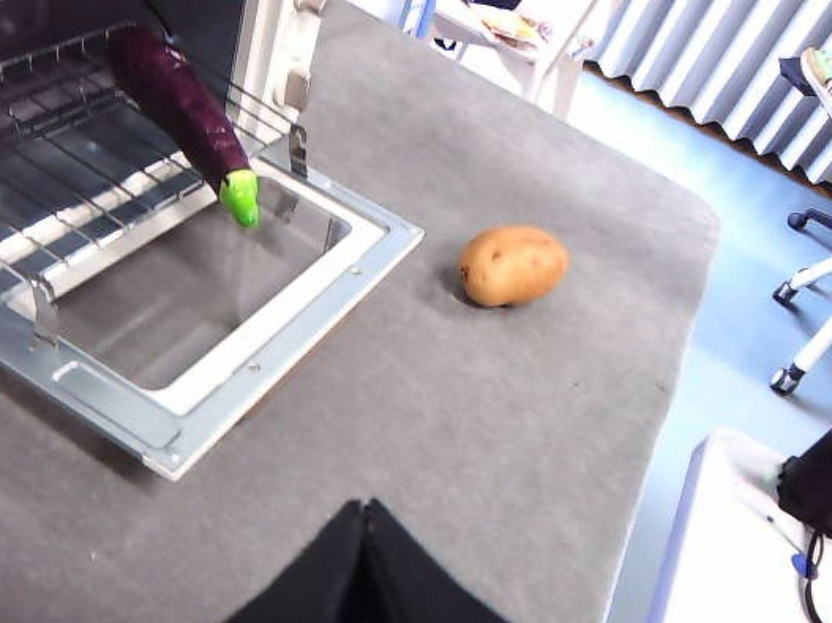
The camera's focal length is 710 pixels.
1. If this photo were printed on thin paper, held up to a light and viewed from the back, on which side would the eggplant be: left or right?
right
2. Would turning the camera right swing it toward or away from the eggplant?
away from
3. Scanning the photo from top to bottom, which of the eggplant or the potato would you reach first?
the eggplant
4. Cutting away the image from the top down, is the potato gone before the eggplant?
no
